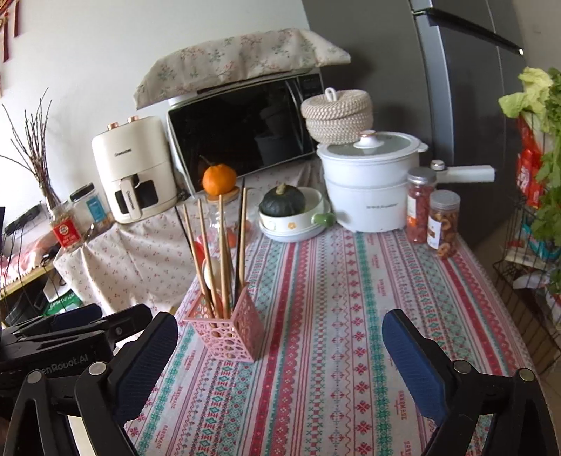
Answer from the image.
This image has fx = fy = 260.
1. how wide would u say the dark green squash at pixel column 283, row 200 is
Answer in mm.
100 millimetres
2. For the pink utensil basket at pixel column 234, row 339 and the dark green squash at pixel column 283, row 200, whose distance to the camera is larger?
the dark green squash
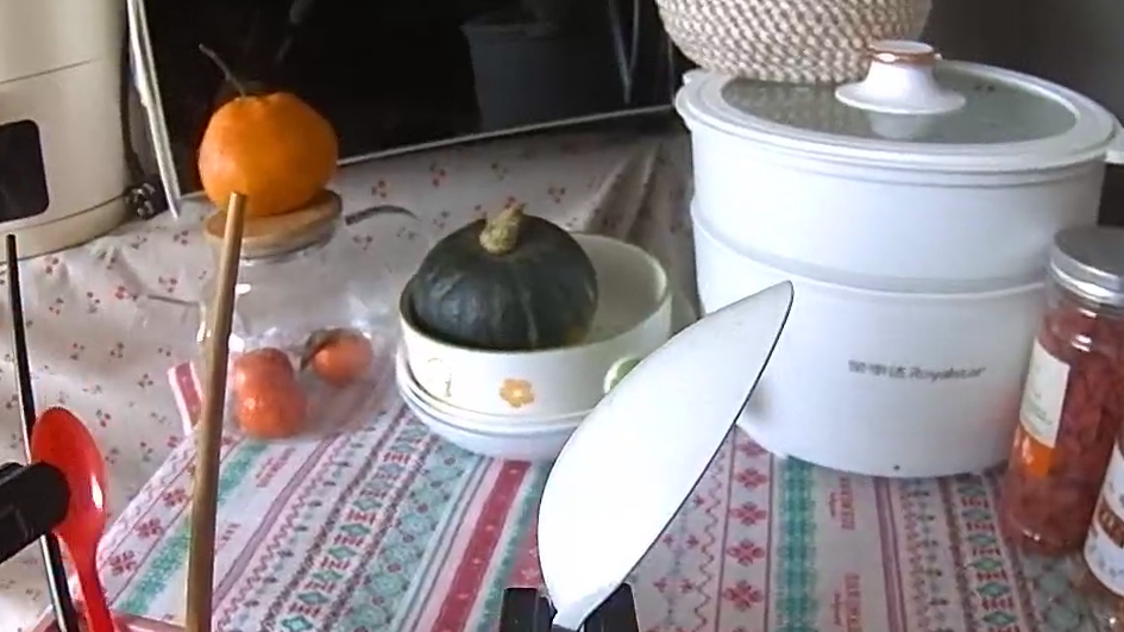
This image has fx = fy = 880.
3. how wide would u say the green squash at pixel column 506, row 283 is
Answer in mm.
100 millimetres
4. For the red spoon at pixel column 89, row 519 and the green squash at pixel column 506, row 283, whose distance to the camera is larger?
the green squash
